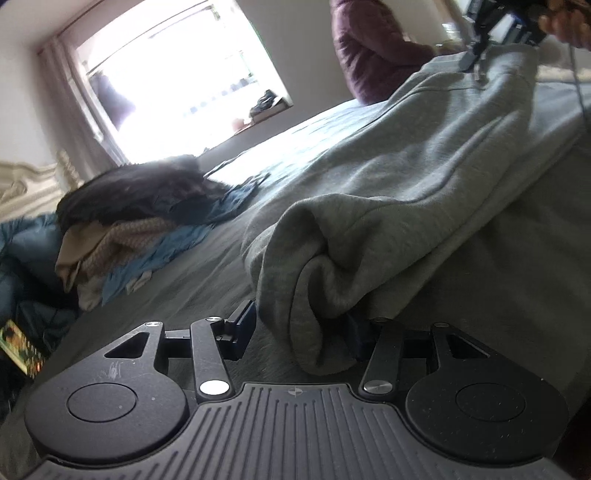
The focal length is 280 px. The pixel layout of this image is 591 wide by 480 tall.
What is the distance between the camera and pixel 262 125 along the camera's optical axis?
7.407ft

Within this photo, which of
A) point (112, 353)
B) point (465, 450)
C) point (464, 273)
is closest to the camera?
point (465, 450)

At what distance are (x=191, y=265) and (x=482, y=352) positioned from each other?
1.317 ft

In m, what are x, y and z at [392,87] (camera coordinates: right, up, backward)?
(0.391, 0.641, -0.965)

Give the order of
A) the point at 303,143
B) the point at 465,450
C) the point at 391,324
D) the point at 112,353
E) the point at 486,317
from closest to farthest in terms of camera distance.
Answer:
the point at 465,450 → the point at 112,353 → the point at 391,324 → the point at 486,317 → the point at 303,143

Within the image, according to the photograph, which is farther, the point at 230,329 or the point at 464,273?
the point at 464,273

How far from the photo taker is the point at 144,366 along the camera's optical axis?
63mm

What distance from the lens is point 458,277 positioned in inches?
5.95

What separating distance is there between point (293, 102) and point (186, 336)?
2.457 metres

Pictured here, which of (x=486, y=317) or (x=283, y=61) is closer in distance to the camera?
(x=486, y=317)

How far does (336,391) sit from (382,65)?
1.221m

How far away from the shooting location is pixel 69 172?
1.430 metres

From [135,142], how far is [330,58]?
2.021m

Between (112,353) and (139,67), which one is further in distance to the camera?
(139,67)

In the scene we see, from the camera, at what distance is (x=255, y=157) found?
3.565ft

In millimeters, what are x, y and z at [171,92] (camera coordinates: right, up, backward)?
(-1327, 1585, -2392)

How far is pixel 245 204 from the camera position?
0.552 metres

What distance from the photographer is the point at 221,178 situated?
1.069 meters

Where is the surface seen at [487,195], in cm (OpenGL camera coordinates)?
(10.9, 2.7, -13.1)

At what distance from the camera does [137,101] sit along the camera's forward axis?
6.938 feet

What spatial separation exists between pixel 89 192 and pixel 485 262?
0.799m

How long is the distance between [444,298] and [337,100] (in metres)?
2.466

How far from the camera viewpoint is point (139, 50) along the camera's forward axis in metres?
1.987
